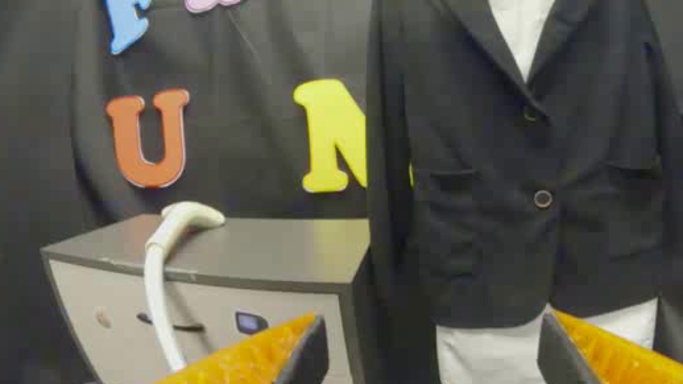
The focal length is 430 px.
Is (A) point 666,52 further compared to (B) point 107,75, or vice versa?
(B) point 107,75

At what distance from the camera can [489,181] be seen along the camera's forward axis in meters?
0.517

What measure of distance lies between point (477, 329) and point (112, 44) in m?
1.313

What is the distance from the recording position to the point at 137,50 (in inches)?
43.72

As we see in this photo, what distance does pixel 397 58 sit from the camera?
560 mm

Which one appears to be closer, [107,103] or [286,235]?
[286,235]

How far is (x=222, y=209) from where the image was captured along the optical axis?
1.156m

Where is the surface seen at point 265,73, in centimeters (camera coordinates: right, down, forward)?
(-20.7, -34.1, 104.9)

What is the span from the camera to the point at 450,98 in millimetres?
520

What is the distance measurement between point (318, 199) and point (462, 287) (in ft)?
2.025

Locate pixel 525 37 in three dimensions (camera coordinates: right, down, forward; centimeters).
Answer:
(24.1, -24.0, 49.8)

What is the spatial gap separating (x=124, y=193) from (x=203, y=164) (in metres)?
0.324

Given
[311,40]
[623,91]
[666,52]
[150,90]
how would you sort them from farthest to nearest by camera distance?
[150,90] > [311,40] > [666,52] > [623,91]

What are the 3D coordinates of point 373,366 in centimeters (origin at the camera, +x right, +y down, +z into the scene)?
(3.3, 29.2, 57.4)

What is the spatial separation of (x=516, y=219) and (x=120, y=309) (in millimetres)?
598

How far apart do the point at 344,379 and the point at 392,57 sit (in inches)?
20.22

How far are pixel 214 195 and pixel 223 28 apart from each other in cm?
51.9

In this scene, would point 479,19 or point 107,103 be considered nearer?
point 479,19

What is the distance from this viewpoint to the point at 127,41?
3.647ft

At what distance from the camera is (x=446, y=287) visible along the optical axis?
1.805 feet

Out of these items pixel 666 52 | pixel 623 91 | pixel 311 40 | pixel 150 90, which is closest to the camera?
pixel 623 91

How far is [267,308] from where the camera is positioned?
513mm

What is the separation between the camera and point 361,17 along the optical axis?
0.984m
